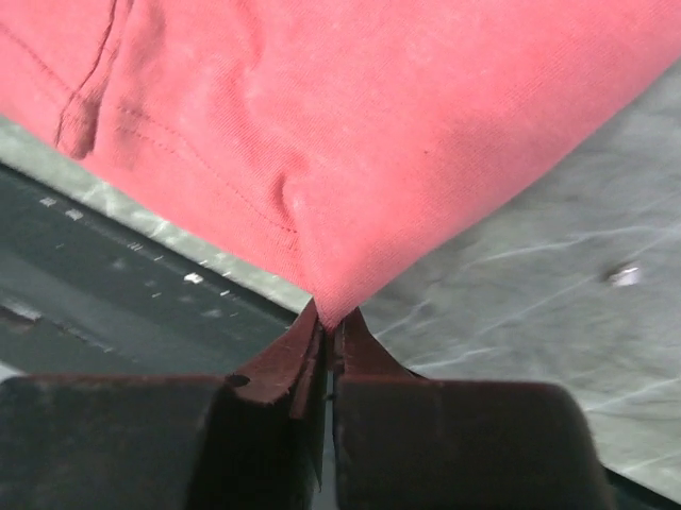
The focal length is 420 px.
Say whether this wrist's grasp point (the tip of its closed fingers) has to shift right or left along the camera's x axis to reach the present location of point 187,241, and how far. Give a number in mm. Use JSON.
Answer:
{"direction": "left", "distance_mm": 55}

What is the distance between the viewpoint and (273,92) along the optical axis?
113 millimetres

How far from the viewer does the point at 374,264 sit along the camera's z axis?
4.83 inches

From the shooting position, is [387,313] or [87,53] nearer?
[87,53]

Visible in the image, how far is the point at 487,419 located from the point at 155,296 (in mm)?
167

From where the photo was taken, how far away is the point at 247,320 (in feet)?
0.549

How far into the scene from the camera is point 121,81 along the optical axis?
0.120 m

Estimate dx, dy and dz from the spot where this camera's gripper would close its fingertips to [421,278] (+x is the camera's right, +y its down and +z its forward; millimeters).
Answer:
(30, -10, -8)

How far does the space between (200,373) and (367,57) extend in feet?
0.503

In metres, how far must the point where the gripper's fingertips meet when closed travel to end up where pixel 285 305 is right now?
0.022

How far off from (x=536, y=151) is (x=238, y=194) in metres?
0.085

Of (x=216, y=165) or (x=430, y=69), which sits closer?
(x=430, y=69)

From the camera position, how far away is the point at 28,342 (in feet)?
0.684

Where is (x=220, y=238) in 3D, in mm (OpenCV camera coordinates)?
(-43, -5, 141)

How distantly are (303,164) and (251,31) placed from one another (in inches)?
1.44

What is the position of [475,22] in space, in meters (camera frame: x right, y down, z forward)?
(0.029, -0.054, 0.097)

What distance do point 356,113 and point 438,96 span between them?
0.070ft

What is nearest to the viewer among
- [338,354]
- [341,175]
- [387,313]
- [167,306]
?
[338,354]

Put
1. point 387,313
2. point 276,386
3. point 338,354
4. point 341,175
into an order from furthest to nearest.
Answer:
1. point 387,313
2. point 341,175
3. point 338,354
4. point 276,386

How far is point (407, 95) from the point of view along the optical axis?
107 millimetres

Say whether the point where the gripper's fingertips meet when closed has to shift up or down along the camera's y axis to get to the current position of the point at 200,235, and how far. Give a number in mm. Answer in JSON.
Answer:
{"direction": "up", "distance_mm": 25}

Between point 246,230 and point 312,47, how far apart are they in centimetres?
5.8

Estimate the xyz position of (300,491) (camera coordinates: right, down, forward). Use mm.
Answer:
(-9, 42, 73)

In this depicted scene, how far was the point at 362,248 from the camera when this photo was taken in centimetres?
12.2

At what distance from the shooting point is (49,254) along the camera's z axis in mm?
173

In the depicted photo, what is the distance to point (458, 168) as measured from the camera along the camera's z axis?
4.32 inches
